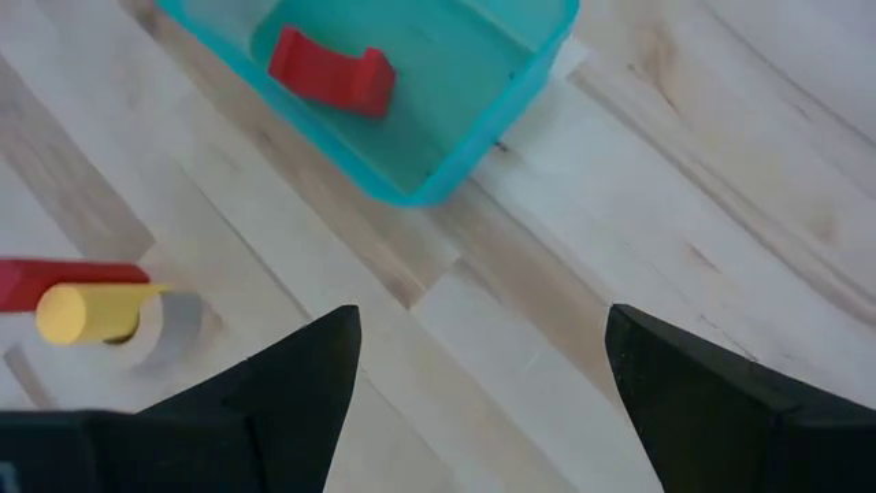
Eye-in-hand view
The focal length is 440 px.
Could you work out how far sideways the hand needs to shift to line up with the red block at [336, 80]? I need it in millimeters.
Estimate: 73 millimeters to the left.
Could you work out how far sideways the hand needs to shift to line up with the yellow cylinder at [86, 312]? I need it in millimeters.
Estimate: 188 millimeters to the left.
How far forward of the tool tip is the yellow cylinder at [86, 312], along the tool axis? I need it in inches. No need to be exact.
Approx. 4 inches.
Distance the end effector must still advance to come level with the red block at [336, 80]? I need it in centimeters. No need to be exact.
Roughly 17 centimeters ahead of the tips.
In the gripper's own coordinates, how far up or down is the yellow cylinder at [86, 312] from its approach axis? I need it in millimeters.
Shift 50 millimeters down.
